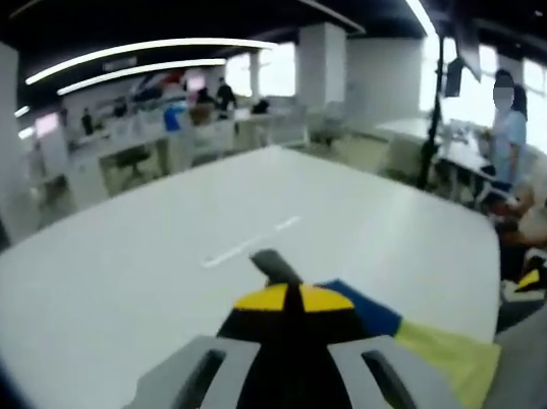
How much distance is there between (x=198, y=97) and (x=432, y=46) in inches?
194.75

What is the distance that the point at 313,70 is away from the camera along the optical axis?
3679mm

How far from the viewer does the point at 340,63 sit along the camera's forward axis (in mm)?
3601

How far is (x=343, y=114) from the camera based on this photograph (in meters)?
3.504

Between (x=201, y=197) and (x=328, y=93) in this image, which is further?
(x=328, y=93)

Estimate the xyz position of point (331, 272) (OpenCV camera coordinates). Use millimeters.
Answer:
(114, 137, 409)

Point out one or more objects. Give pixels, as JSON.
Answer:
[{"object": "blue band", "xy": [366, 307]}]

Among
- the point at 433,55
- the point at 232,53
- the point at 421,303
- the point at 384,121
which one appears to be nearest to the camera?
the point at 421,303

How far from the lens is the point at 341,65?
3.636 metres

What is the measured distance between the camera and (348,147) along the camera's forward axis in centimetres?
374.0

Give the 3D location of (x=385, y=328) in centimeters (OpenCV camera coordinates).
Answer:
(17.0, 19.7, 26.6)

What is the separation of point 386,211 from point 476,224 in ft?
1.104

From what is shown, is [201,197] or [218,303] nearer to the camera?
[218,303]

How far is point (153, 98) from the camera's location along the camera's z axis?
4668 mm

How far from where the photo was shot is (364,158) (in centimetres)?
315.3

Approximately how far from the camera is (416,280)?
0.354 meters

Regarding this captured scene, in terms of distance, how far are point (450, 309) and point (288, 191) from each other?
0.585 m

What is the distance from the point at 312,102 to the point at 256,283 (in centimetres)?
432.1
